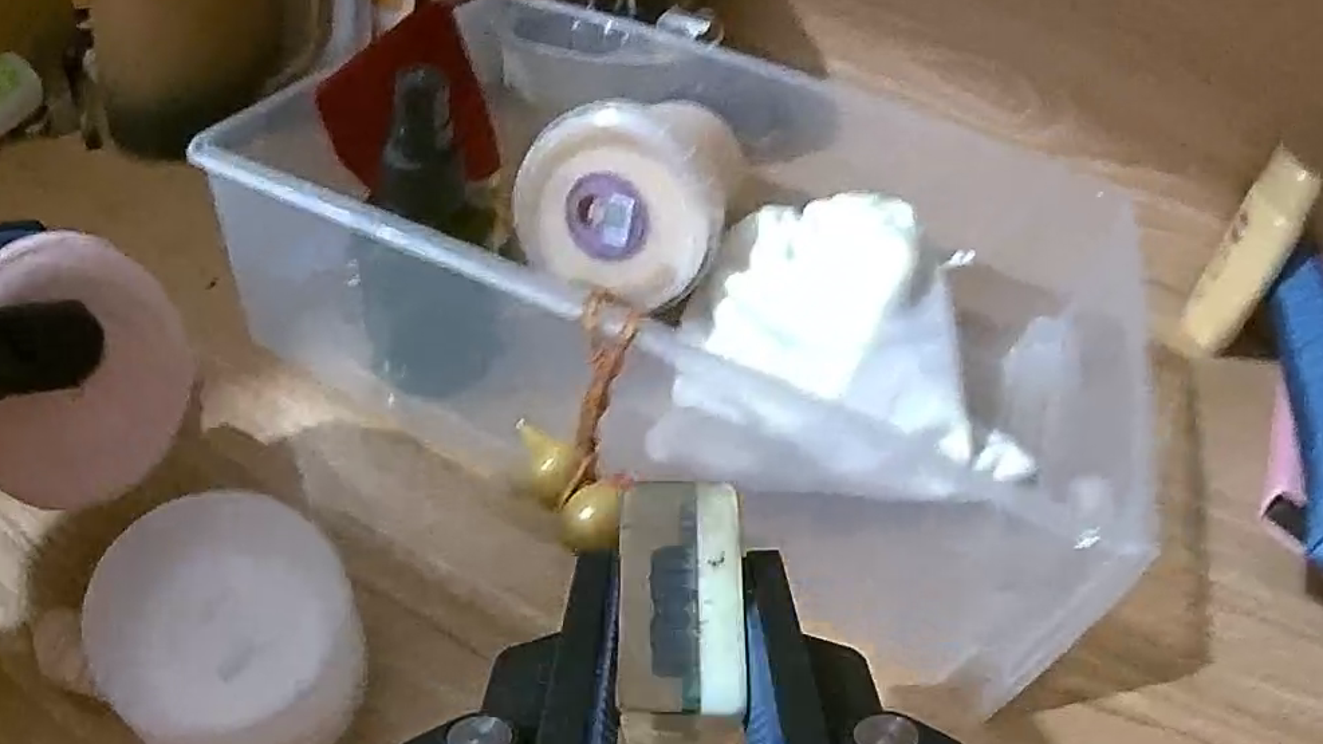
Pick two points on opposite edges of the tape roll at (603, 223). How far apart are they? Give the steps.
Physical size ≈ 6.6 cm
Edges: (528, 153), (724, 227)
Apparent size = √((724 − 528)² + (227 − 153)²) = 210 px
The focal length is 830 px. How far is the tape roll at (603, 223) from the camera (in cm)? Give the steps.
Depth = focal length × physical size / apparent size = 830 × 6.6 / 210 = 26.1 cm
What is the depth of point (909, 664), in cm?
20.0
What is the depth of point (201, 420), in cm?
22.3
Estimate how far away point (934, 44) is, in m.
0.353
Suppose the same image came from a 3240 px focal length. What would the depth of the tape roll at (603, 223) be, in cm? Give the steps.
Depth = focal length × physical size / apparent size = 3240 × 6.6 / 210 = 101.8 cm
